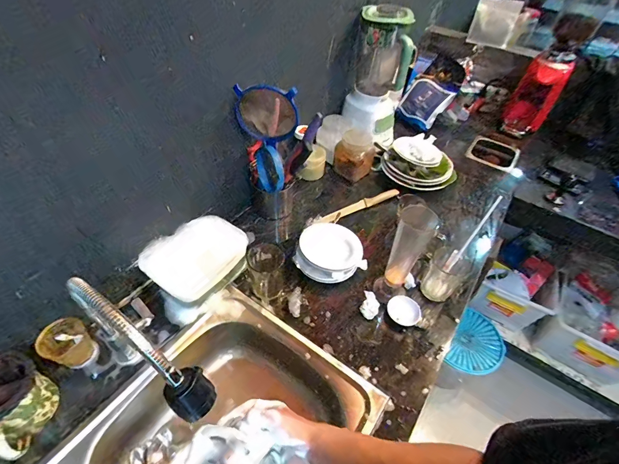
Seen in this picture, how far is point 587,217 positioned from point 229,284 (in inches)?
42.05

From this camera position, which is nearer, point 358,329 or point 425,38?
point 358,329

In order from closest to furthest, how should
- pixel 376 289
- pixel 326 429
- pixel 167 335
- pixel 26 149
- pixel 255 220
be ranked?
pixel 326 429 → pixel 26 149 → pixel 167 335 → pixel 376 289 → pixel 255 220

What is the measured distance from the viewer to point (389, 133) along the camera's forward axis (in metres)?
1.03

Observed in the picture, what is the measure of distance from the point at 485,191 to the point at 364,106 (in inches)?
18.10

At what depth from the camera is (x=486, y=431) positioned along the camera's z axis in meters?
1.49

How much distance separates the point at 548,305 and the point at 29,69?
65.93 inches

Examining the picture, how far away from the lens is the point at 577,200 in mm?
1002

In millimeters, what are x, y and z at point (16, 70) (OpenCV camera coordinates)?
(-460, -253, 509)

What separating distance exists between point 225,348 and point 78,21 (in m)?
0.67

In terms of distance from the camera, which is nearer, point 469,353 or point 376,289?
point 376,289

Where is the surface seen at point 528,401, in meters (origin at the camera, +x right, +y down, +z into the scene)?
(0.988, 0.765, 1.469)

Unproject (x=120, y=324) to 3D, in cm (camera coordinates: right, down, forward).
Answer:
(-20.1, 9.9, 34.7)

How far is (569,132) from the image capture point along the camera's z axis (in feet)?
4.61

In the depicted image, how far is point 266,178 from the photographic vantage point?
31.76 inches

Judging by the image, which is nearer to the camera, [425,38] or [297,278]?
[297,278]

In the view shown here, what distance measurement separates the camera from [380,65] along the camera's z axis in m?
0.92

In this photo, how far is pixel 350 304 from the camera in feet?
2.37

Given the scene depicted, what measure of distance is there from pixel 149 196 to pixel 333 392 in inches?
21.25

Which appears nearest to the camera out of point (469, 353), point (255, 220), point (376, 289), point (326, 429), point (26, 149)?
point (326, 429)

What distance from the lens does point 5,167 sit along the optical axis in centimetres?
52.3

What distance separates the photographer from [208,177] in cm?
77.1

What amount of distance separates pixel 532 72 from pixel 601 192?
477mm
